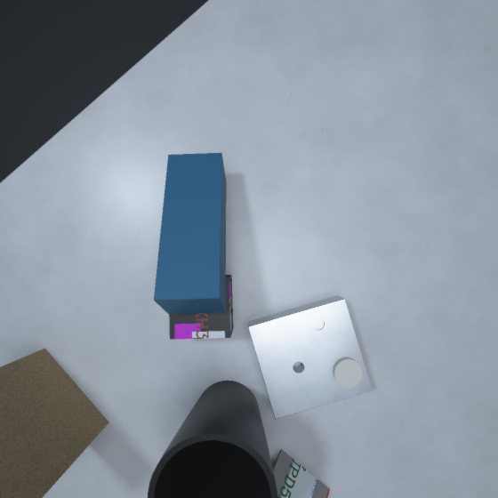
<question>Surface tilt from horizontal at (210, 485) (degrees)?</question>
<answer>85</answer>
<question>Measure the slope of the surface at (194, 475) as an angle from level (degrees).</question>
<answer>85</answer>
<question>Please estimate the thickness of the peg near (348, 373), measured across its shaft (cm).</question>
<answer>2.7</answer>
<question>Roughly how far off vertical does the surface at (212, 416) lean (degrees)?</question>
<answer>5</answer>
